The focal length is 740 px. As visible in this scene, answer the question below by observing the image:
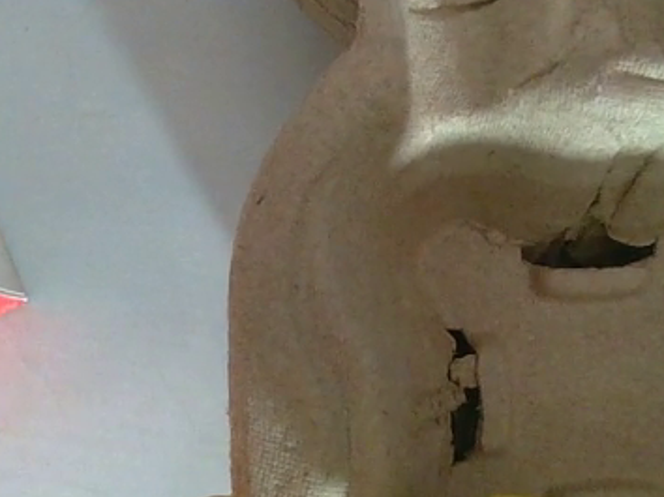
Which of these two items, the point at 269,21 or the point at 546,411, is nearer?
the point at 546,411

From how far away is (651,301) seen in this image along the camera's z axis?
12.0 cm

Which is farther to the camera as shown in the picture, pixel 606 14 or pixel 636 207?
pixel 636 207

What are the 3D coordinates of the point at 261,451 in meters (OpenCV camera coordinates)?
(-0.008, 0.023, 0.084)

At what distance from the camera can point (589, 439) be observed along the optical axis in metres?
0.120

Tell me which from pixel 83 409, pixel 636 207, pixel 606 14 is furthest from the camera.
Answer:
pixel 83 409

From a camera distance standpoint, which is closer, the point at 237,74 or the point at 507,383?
the point at 507,383

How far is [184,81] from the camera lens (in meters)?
0.170

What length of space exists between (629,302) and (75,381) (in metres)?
0.113

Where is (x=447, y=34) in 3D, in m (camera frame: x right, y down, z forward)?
(0.014, -0.026, 0.091)

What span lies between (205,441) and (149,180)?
0.059 m

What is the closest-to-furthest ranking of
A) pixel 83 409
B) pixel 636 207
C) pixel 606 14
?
pixel 606 14
pixel 636 207
pixel 83 409

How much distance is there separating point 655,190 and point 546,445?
45 millimetres

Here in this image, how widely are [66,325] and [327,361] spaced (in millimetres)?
93

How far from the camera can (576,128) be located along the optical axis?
0.092 m

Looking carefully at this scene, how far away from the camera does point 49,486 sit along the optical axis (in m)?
0.155

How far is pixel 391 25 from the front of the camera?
90 mm

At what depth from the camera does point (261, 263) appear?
8.5 centimetres

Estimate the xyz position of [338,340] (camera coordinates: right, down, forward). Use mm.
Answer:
(1, 11, 87)

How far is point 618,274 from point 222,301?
0.273ft

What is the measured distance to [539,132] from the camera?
0.094 metres

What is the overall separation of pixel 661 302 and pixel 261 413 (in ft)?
0.234

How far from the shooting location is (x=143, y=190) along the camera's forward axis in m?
0.165
